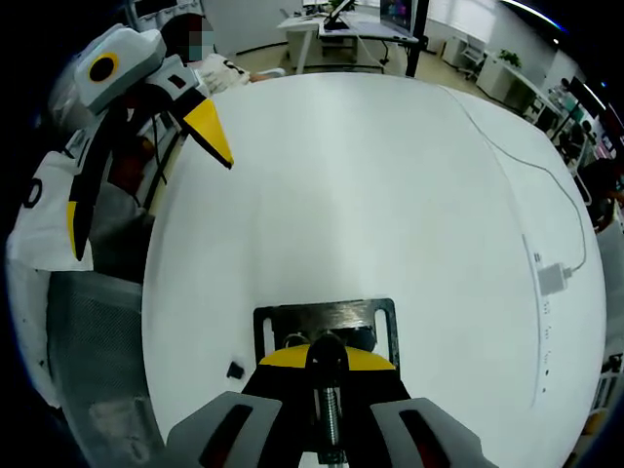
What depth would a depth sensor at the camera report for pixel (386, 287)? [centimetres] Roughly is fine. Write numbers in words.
Twenty centimetres.
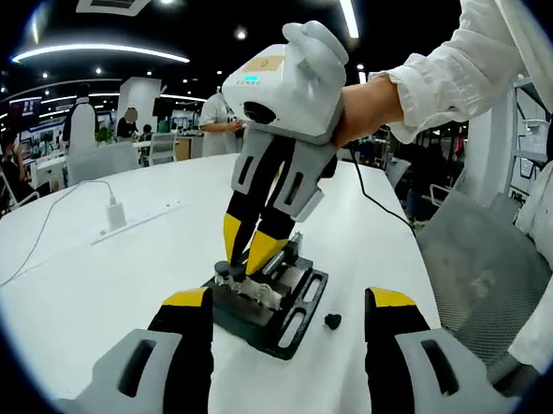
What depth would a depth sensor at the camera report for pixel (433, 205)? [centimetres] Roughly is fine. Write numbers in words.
Two hundred three centimetres.
